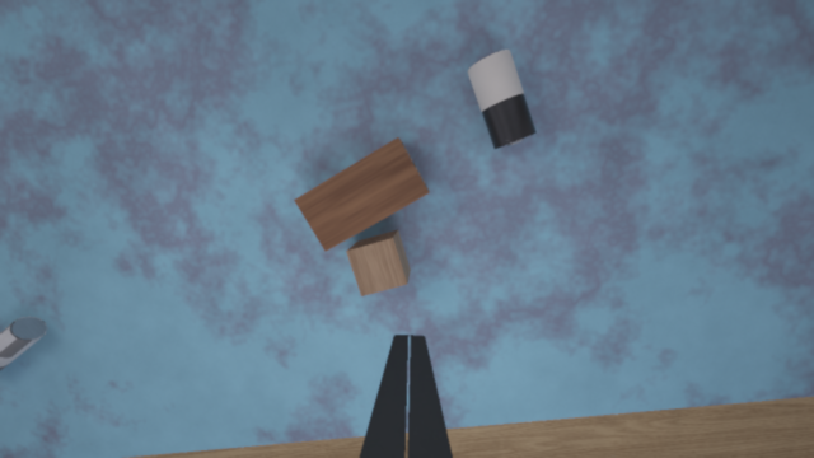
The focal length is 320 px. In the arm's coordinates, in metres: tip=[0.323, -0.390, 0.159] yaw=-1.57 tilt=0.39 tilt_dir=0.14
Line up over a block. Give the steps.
Block: pixel (379, 262)
Spot straight below the gripper: (419, 261)
Offset right in the image ≈ -0.024 m
Offset up in the image ≈ 0.007 m
Image right, in the arm's axes = (cos(yaw), sin(yaw)) = (cos(-1.57), sin(-1.57)) = (0.001, -1.000)
Image up, in the arm's axes = (-sin(yaw), cos(yaw)) = (1.000, 0.001)
Move = offset right * image right + offset up * image up = -0.024 * (0.001, -1.000) + 0.007 * (1.000, 0.001) = (0.007, 0.024) m
Target = tip + move = (0.323, -0.390) + (0.007, 0.024) = (0.330, -0.366) m
Length of the move = sqrt(0.007^2 + 0.024^2) = 0.025 m
Lined up to begin with (within 0.02 m)? 0.025 >= 0.02, so no
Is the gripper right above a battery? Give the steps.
Battery: pixel (501, 99)
Spot straight below the gripper: (419, 261)
Offset right in the image ≈ 0.045 m
Offset up in the image ≈ 0.104 m
Image right, in the arm's axes = (cos(yaw), sin(yaw)) = (cos(-1.57), sin(-1.57)) = (0.001, -1.000)
Image up, in the arm's axes = (-sin(yaw), cos(yaw)) = (1.000, 0.001)
Move = offset right * image right + offset up * image up = 0.045 * (0.001, -1.000) + 0.104 * (1.000, 0.001) = (0.104, -0.045) m
Target = tip + move = (0.323, -0.390) + (0.104, -0.045) = (0.427, -0.435) m
Length of the move = sqrt(0.104^2 + (-0.045)^2) = 0.113 m
Lined up (within 0.02 m)? 0.113 >= 0.02, so no
